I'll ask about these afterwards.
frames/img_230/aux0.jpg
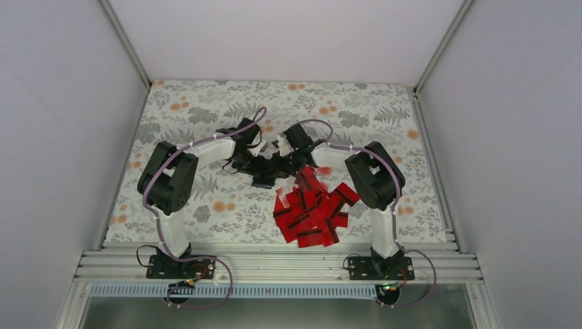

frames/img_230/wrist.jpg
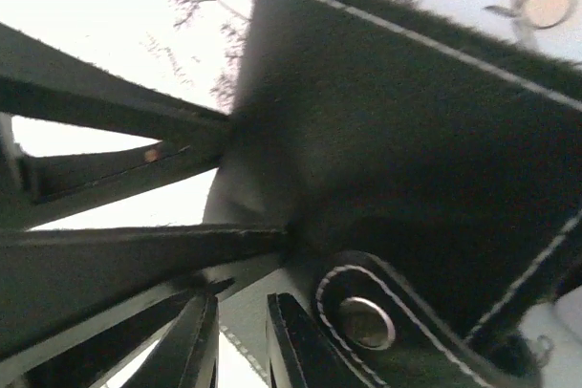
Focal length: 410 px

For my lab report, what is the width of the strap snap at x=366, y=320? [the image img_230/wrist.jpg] 1.1 cm
